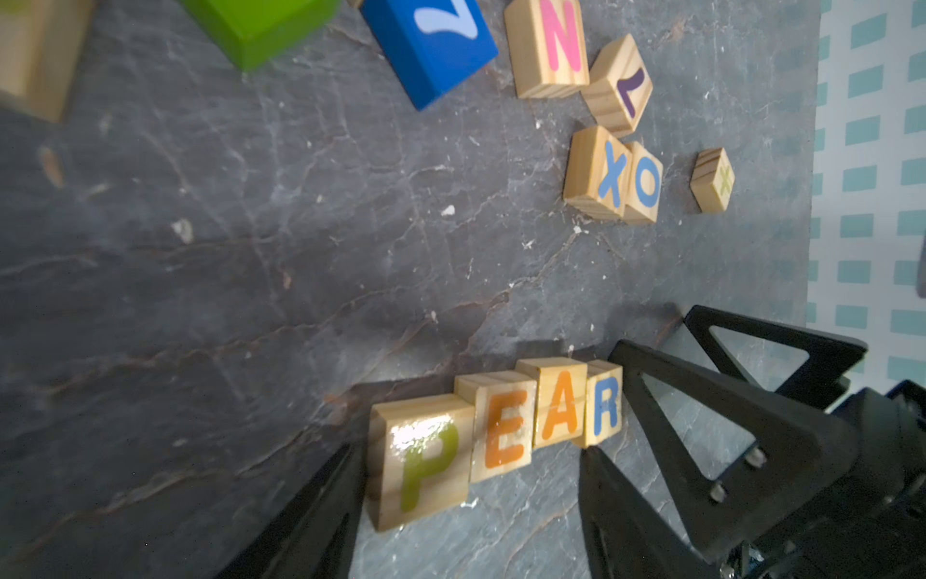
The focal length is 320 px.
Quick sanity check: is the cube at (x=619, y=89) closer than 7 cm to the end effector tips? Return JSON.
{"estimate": false}
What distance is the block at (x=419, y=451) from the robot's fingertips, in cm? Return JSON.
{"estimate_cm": 1.4}
